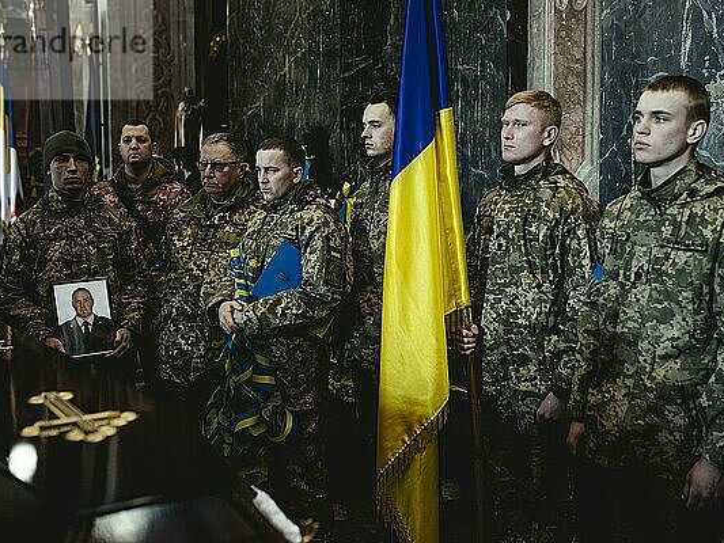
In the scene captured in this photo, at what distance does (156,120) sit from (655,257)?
5850 mm

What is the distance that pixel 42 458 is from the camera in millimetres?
2039

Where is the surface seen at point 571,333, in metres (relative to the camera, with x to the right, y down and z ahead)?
(0.63, 0.19, 3.03)

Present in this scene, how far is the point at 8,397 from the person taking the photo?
2.52 m

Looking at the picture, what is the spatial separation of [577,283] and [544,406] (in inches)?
16.1

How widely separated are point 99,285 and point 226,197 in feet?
2.17

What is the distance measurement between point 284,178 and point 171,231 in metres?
0.91

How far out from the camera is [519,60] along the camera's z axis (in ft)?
13.7

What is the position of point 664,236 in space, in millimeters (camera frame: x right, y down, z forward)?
(804, -92, 2679)

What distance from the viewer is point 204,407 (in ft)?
13.9

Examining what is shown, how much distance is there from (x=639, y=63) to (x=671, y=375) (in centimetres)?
132

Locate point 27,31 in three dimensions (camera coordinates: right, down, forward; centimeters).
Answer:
(-286, -205, 861)

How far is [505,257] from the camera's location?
3.23 m

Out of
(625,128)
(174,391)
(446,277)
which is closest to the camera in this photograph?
(446,277)

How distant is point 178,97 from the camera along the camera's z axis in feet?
25.7

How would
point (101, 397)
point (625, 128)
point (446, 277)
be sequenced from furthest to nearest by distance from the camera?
point (625, 128)
point (446, 277)
point (101, 397)

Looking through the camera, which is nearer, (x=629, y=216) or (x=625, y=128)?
(x=629, y=216)

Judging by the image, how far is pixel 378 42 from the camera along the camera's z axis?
516 cm

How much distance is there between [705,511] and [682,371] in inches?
14.1

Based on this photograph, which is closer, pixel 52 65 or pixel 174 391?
pixel 174 391

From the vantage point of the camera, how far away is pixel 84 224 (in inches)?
167

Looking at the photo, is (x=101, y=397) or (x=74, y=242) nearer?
(x=101, y=397)

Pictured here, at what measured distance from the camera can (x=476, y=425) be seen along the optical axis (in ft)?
9.68
